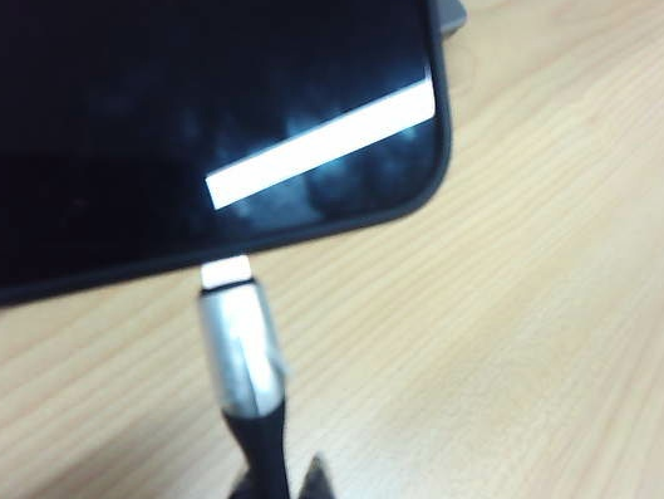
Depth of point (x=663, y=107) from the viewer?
33.9 cm.
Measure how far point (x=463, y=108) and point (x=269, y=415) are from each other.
19.9 cm.
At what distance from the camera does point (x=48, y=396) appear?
13.0 cm.
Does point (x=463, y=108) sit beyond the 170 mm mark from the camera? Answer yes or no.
Yes.
